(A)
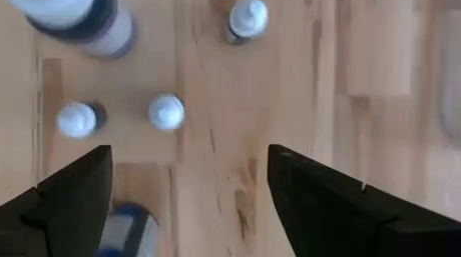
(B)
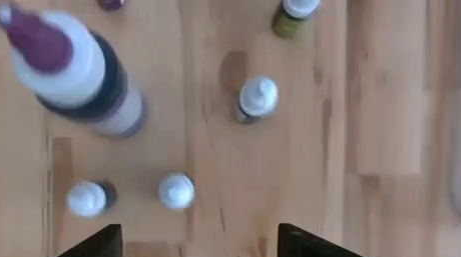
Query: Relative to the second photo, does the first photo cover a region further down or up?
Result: down
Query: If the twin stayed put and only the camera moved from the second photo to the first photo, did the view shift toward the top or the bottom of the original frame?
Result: the bottom
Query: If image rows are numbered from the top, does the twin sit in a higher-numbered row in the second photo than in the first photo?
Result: yes
